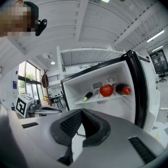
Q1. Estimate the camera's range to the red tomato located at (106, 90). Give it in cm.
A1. 26.0 cm

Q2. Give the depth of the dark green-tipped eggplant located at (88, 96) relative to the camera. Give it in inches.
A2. 13.5 in

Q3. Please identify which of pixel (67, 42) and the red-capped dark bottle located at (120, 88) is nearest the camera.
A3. the red-capped dark bottle located at (120, 88)

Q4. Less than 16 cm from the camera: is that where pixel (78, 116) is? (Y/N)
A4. Y

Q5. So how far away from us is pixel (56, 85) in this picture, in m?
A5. 5.595 m

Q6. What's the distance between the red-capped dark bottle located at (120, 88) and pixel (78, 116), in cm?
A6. 21.1 cm

